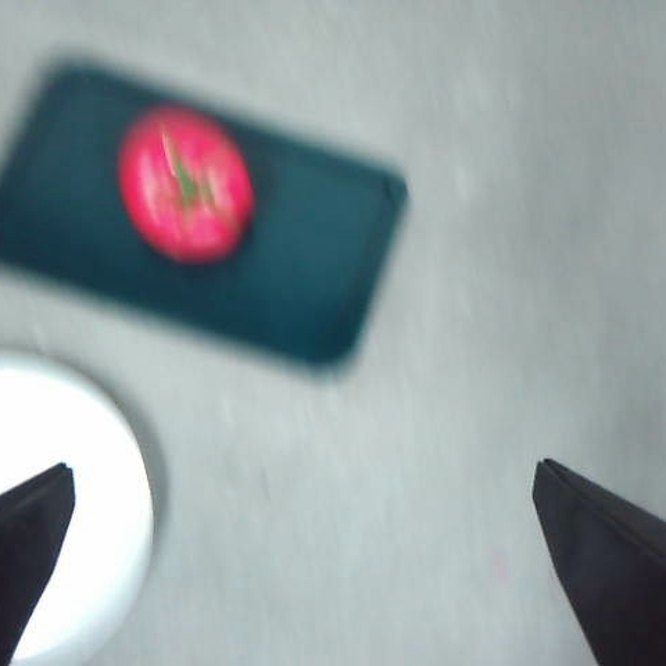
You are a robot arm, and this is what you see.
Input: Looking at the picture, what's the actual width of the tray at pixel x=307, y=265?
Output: 14.7 centimetres wide.
